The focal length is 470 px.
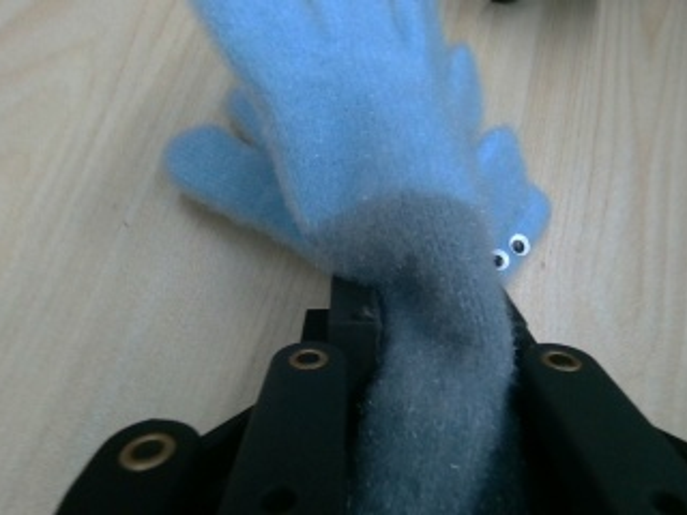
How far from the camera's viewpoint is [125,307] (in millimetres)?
110

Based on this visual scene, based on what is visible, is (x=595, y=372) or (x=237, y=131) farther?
(x=237, y=131)

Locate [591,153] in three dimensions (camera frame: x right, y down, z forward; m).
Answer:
(0.075, -0.031, 0.136)

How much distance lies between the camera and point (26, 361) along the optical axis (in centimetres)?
10.4

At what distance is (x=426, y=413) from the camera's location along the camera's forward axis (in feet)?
0.24

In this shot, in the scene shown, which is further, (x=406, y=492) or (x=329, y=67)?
(x=329, y=67)

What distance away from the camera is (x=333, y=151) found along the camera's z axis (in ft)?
0.28

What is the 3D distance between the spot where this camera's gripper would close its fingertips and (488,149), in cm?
3.9

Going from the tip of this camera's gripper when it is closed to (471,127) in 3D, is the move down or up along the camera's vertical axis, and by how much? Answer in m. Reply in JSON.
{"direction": "up", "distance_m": 0.040}

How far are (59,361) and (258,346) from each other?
43mm

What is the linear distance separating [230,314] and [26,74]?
0.09 m

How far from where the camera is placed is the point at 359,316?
0.08 m

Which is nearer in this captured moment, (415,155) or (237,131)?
(415,155)

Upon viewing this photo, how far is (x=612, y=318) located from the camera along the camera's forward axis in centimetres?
11.7

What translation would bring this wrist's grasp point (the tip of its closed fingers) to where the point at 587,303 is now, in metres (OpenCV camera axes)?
(0.048, 0.006, 0.007)

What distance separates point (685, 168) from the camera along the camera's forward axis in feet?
0.45

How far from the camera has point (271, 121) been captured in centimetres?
8.8

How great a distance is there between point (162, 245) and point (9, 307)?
35mm

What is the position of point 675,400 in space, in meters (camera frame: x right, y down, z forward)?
(0.082, 0.035, 0.111)

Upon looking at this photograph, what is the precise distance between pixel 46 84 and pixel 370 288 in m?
0.11

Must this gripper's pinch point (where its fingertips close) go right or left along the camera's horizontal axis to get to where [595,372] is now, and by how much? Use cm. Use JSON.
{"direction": "right", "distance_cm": 2.3}

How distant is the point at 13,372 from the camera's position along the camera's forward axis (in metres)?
0.10

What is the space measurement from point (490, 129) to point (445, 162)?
0.181 ft

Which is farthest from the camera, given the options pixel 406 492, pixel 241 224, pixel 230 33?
pixel 241 224

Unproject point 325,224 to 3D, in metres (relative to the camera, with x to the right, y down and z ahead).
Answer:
(-0.003, -0.006, 0.085)

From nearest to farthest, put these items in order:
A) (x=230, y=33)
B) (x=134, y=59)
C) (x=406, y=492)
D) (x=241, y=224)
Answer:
(x=406, y=492), (x=230, y=33), (x=241, y=224), (x=134, y=59)

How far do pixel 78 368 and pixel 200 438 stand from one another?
5.9 cm
